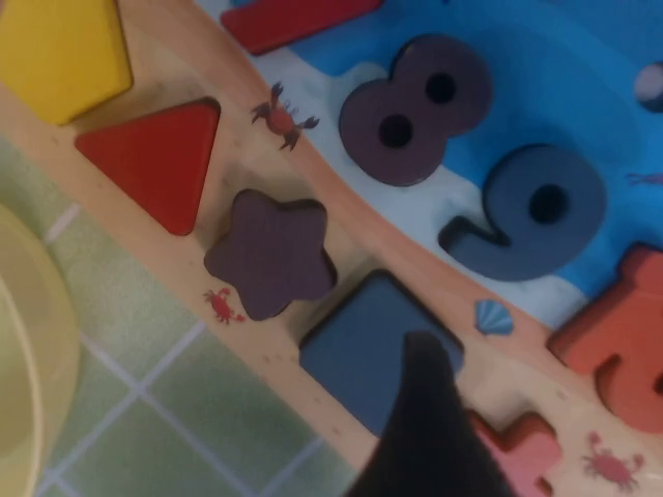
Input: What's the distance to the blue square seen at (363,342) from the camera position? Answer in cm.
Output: 17
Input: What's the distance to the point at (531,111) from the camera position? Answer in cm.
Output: 17
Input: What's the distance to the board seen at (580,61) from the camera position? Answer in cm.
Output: 16
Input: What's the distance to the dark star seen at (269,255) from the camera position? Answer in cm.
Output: 17
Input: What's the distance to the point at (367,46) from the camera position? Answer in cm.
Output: 17
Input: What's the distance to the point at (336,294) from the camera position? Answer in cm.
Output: 18
